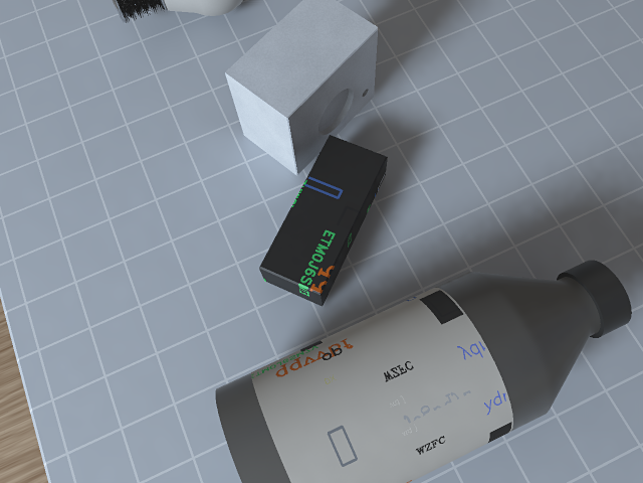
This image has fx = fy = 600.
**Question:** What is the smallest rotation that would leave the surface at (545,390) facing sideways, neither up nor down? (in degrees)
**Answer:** 41 deg.

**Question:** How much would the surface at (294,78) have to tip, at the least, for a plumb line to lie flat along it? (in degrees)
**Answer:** 90 deg.

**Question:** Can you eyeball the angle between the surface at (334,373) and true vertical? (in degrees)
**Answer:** 66 deg.

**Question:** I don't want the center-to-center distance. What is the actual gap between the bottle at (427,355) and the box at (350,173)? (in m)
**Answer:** 0.023 metres.

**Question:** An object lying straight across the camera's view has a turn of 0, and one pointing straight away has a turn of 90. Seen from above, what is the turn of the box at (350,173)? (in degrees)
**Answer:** 65 deg.

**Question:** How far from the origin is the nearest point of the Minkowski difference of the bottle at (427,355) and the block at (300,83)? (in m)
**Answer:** 0.092 metres.

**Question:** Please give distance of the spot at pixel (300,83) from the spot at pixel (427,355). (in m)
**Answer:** 0.134 metres.

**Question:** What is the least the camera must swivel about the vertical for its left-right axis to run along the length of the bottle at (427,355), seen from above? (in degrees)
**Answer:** 25 deg.

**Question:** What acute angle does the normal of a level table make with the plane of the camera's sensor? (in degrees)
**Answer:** 68 deg.

